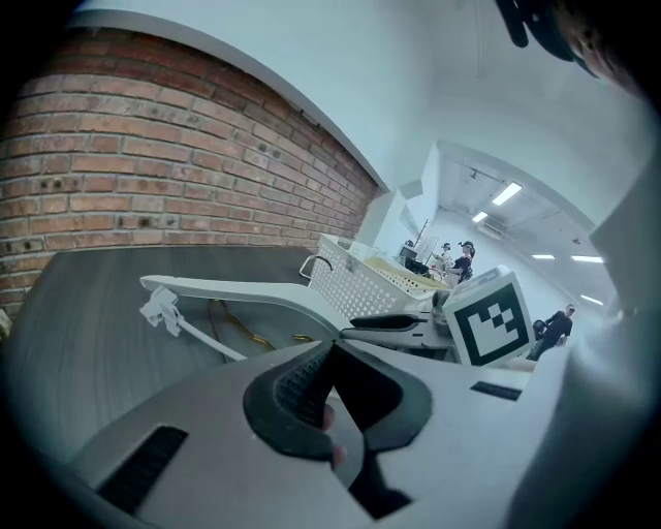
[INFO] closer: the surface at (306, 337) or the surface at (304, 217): the surface at (306, 337)
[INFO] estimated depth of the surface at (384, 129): 82.2 centimeters
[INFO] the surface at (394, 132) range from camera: 90.9 centimeters
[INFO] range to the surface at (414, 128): 108.7 centimeters
